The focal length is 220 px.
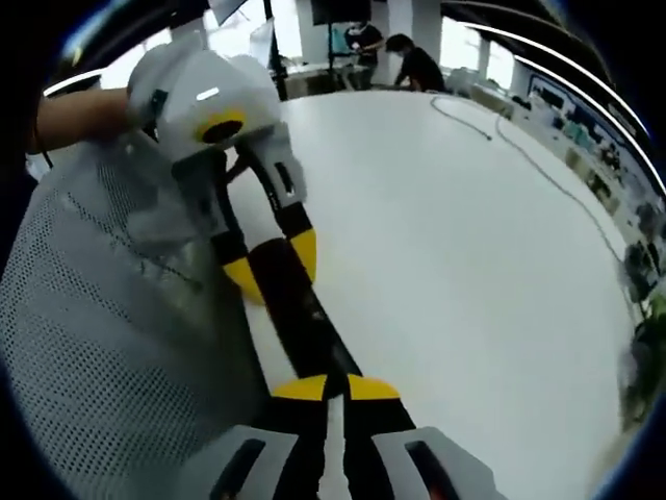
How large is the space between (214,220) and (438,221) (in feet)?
0.74

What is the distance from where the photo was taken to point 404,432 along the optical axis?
2.03 inches

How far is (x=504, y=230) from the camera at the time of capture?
22.2cm

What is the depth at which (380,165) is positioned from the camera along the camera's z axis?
0.30 m

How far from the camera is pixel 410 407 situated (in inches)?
5.25

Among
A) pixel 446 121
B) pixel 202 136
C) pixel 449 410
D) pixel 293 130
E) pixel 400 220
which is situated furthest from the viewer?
pixel 446 121

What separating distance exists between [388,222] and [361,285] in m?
0.09

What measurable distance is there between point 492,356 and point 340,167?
0.986 ft

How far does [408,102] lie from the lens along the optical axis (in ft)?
1.76

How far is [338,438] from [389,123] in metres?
0.54

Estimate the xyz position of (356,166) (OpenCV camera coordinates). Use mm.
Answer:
(33, -152, 296)

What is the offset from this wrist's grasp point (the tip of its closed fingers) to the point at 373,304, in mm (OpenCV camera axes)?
(22, -26, 53)

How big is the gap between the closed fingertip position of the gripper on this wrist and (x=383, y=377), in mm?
42

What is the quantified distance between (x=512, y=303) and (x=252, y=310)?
0.26 metres

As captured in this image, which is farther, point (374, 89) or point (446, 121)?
point (374, 89)

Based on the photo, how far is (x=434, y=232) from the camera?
0.22 metres

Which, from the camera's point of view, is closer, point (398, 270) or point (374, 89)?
point (398, 270)

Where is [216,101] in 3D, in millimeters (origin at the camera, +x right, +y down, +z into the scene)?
(-49, -70, 62)

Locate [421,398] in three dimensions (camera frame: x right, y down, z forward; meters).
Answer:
(0.067, 0.097, 0.136)

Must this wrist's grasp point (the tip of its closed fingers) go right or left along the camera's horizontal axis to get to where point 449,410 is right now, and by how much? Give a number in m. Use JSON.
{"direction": "right", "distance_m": 0.078}

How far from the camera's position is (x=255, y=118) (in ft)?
0.29

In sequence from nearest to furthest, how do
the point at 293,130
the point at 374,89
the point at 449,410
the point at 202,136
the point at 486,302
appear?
the point at 202,136
the point at 449,410
the point at 486,302
the point at 293,130
the point at 374,89

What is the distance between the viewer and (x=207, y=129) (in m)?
0.07

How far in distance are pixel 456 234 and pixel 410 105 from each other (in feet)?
1.84

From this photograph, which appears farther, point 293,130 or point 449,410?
point 293,130

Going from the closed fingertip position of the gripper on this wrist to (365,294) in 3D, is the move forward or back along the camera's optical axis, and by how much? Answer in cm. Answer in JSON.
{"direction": "forward", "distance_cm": 5.9}

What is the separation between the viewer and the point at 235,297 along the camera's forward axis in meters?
0.19
